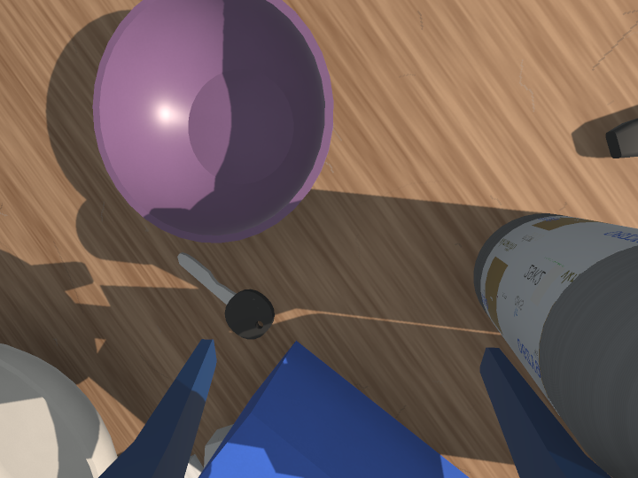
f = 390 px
Q: What depth does the camera see the bottle at column 571, row 323 at? No need to be exact.
A: 8 cm
Q: Depth reading at pixel column 391, row 75? No need to be exact.
A: 16 cm
Q: Camera-to-bowl at column 213, row 114 range? No need to be exact.
A: 18 cm
Q: What is the distance between the camera and pixel column 101, row 269? No need to be exact.
A: 20 cm
